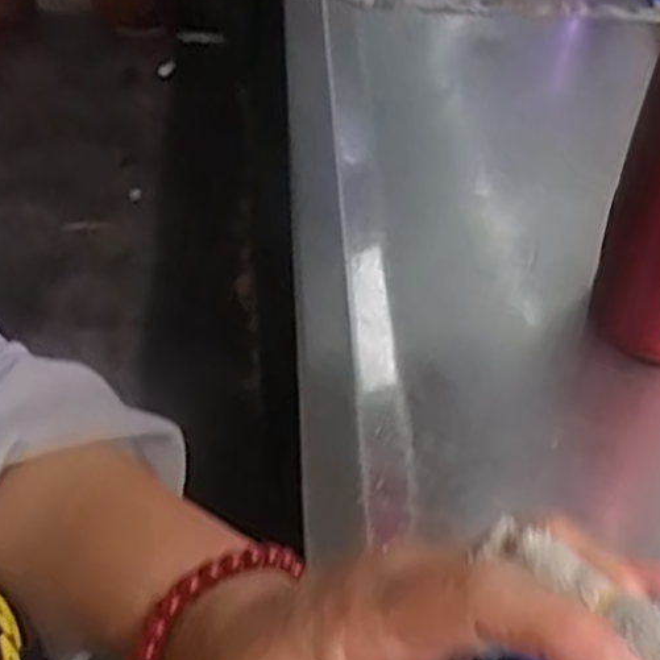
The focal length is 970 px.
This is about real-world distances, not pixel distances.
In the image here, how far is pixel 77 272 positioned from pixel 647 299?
46.7cm

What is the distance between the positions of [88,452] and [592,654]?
0.747 ft

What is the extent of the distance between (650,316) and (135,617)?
0.825ft

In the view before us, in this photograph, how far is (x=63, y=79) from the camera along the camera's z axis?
2.969 ft

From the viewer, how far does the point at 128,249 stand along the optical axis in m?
0.74

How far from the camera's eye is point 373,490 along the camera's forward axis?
37.6 cm

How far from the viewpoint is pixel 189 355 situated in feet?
2.26

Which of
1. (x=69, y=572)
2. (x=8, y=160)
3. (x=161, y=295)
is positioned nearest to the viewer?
(x=69, y=572)

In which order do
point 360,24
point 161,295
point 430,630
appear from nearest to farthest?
1. point 430,630
2. point 360,24
3. point 161,295

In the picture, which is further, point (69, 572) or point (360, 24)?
point (360, 24)

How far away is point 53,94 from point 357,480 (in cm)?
62.5

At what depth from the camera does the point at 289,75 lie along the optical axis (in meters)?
0.56

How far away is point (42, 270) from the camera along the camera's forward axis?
2.524 ft

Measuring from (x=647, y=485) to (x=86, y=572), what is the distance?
25.6cm

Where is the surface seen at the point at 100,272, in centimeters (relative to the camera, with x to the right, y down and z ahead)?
(-16.5, -4.0, 74.1)

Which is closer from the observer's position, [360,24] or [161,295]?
[360,24]

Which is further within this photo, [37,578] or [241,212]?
[241,212]

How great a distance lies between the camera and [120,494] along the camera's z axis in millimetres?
350

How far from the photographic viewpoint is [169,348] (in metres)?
0.69

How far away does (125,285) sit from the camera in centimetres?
72.1

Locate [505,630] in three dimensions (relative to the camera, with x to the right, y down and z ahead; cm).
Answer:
(3.8, 6.6, 20.5)

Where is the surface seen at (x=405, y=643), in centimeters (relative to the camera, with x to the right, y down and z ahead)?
(1.8, 7.4, 22.3)

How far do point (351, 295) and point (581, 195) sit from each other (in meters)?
0.17
